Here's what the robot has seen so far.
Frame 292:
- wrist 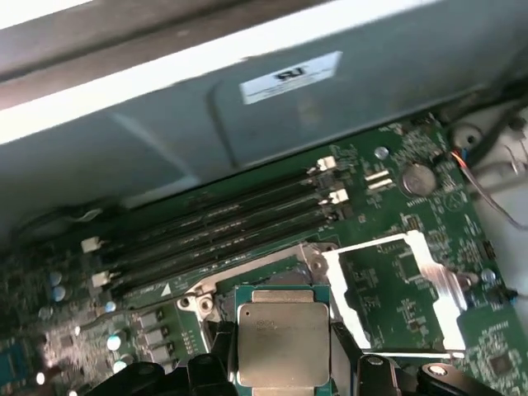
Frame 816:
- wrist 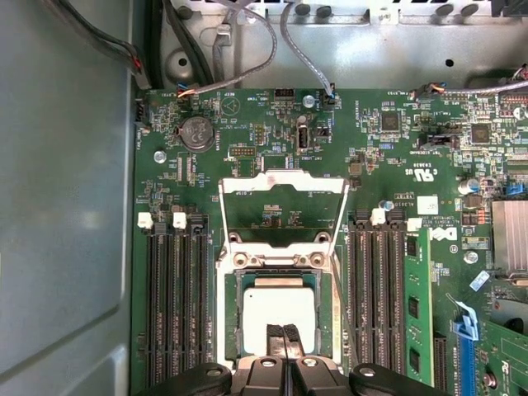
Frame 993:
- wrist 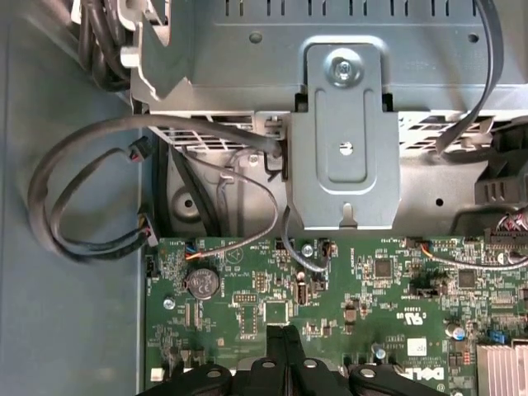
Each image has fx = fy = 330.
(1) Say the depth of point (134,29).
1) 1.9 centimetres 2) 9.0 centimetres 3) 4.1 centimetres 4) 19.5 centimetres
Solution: 2
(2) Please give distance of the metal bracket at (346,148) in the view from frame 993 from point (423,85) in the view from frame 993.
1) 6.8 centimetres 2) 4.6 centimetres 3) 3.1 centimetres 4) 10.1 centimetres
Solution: 2
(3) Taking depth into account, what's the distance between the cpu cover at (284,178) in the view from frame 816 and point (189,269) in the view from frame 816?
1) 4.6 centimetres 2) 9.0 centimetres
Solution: 2
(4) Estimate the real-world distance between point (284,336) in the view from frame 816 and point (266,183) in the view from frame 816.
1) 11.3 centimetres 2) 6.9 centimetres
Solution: 2
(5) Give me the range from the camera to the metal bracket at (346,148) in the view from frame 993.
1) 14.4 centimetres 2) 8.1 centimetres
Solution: 1
